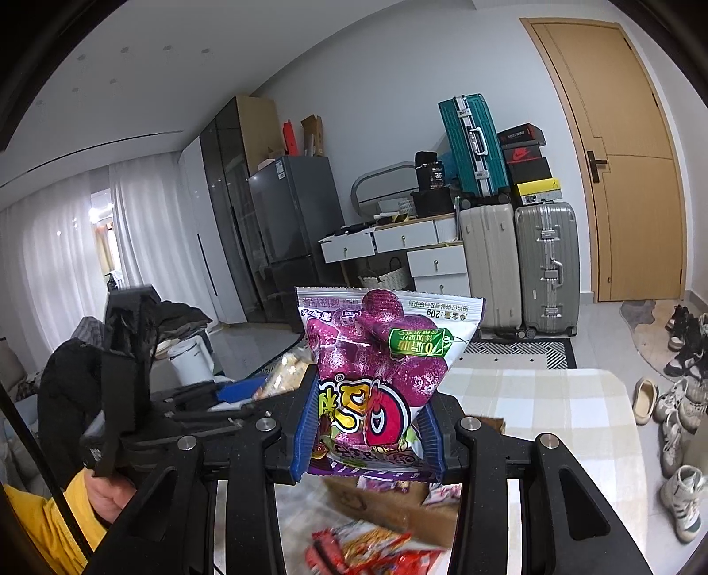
Query: Estimate how far from the lens point (207, 487) is. Use a full sentence.
Result: The estimated depth of point (207, 487) from the camera is 5 cm.
Query: When you look at this photo, can you tell me which of the two, point (517, 161) or point (410, 104), is positioned farther away from the camera that took it? Use a full sentence.
Result: Given point (517, 161) and point (410, 104), the farther one from the lens is point (410, 104).
Query: Is point (515, 236) located more distant from the camera compared to point (198, 212)?
Result: No
